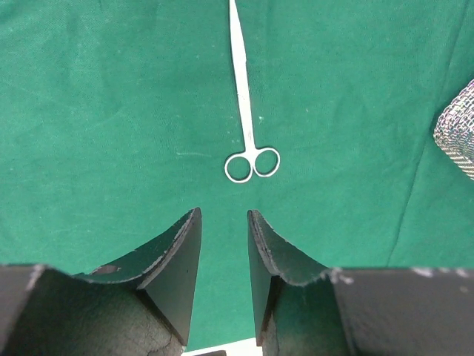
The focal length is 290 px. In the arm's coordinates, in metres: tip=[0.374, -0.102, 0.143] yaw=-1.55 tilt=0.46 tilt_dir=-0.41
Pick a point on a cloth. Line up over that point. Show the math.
Cloth: pixel (121, 130)
Going straight down, the gripper lands at: (203, 137)
Error right in the image ~ -0.068 m
Error up in the image ~ 0.010 m
Image right, in the arm's axes = (cos(yaw), sin(yaw)) = (cos(-1.55), sin(-1.55)) = (0.021, -1.000)
Image up, in the arm's axes = (-sin(yaw), cos(yaw)) = (1.000, 0.021)
Move = error right * image right + error up * image up = -0.068 * (0.021, -1.000) + 0.010 * (1.000, 0.021) = (0.009, 0.068) m
Goal = tip + move = (0.374, -0.102) + (0.009, 0.068) = (0.383, -0.034) m
Distance to move = sqrt(0.009**2 + 0.068**2) = 0.069 m
Lined up before the move (within 0.02 m)? 0.069 >= 0.02, so no
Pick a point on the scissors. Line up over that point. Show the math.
Scissors: pixel (252, 152)
Going straight down, the gripper lands at: (203, 137)
Error right in the image ~ 0.046 m
Error up in the image ~ -0.017 m
Image right, in the arm's axes = (cos(yaw), sin(yaw)) = (cos(-1.55), sin(-1.55)) = (0.021, -1.000)
Image up, in the arm's axes = (-sin(yaw), cos(yaw)) = (1.000, 0.021)
Move = error right * image right + error up * image up = 0.046 * (0.021, -1.000) + (-0.017) * (1.000, 0.021) = (-0.016, -0.046) m
Goal = tip + move = (0.374, -0.102) + (-0.016, -0.046) = (0.358, -0.148) m
Distance to move = sqrt((-0.016)**2 + (-0.046)**2) = 0.049 m
Lined up before the move (within 0.02 m)? 0.049 >= 0.02, so no
